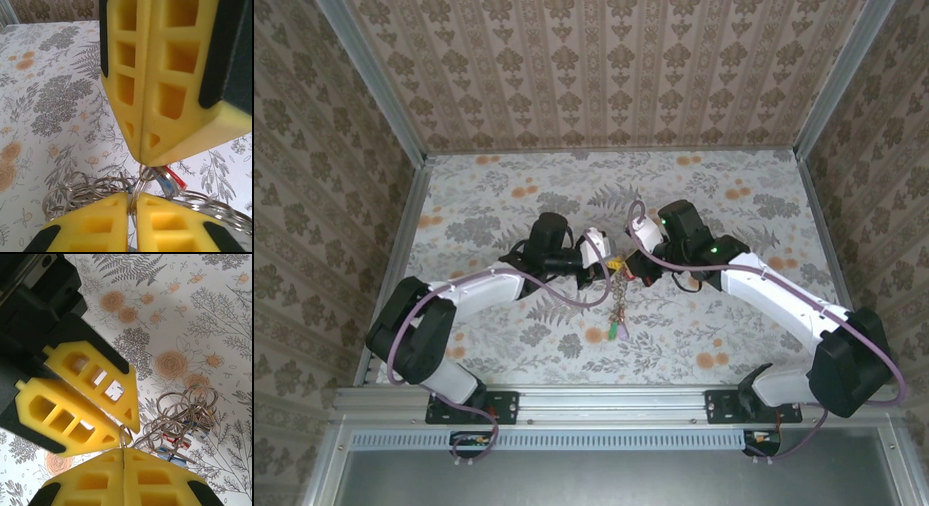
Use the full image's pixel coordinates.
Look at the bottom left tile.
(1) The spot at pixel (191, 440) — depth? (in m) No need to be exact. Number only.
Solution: 0.24
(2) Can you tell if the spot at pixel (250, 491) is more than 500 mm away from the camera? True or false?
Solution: False.
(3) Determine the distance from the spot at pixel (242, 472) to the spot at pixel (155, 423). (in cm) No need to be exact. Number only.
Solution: 10
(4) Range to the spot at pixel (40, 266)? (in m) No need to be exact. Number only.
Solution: 0.10
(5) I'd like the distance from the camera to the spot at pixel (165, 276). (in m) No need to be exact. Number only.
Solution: 0.32
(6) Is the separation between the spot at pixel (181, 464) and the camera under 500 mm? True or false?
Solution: True.
